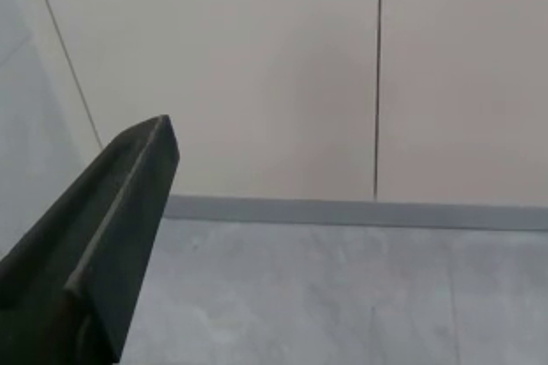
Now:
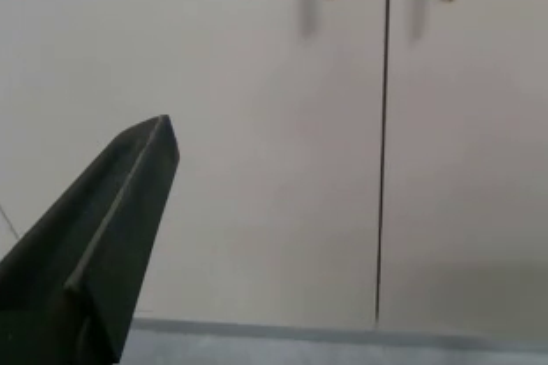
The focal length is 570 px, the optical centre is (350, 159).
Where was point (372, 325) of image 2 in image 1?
[372, 197]
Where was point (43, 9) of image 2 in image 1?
out of view
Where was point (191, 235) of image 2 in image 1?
[231, 107]
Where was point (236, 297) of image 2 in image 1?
[264, 168]
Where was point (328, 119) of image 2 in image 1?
out of view
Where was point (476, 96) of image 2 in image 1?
out of view
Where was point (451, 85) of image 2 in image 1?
out of view
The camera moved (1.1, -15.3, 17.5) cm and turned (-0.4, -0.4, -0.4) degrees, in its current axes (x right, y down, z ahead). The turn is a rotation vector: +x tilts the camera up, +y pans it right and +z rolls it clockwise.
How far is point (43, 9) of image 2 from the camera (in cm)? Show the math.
In image 1: out of view, so can't triangulate
Depth ≈ 40.9 cm
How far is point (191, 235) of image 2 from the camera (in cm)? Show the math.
In image 1: (231, 107)
Lens distortion: small
Without the rotation = (231, 107) rotated by (0.4, 0.4, 0.4) degrees = (235, 102)
Disparity in y = 102 - 235 = -133 px
Pixels from centre = 102 - 159 = -57 px
Depth = (focal length * move down - pixels from centre * move ahead) / disparity = (570 * (-15.3) - (-57) * 17.5) / (-133) = (-8721 - (-997.5)) / (-133) = -7723.5 / (-133) = 58.1 cm
